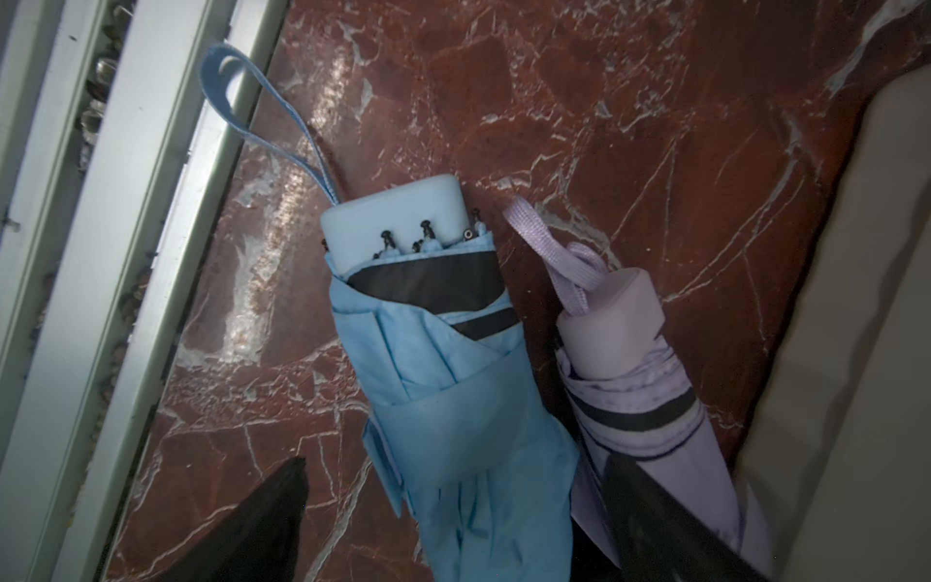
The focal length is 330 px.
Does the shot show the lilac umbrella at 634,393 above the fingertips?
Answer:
Yes.
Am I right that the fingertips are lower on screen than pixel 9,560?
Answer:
No.
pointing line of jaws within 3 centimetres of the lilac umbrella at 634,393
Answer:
No
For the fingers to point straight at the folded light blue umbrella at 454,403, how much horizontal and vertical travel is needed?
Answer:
Just 0.2 centimetres to the left and 0.5 centimetres up.
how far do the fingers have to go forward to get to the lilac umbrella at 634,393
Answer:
3.0 centimetres ahead.
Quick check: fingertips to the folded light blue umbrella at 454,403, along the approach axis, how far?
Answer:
Around 2.1 centimetres forward.
